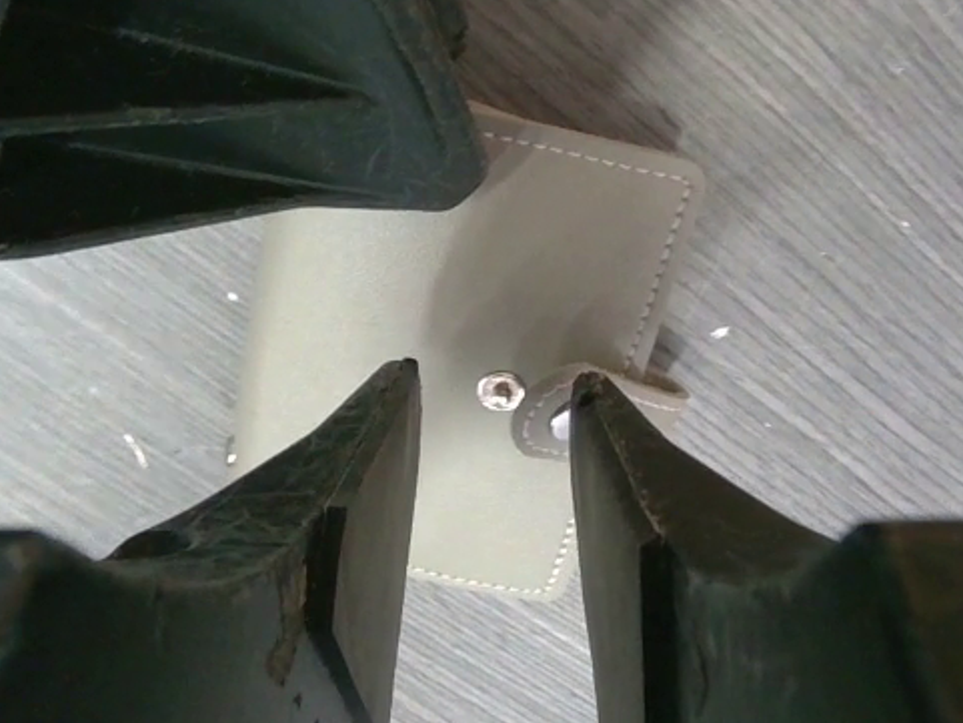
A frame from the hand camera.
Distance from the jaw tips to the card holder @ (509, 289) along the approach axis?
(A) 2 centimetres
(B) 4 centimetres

A

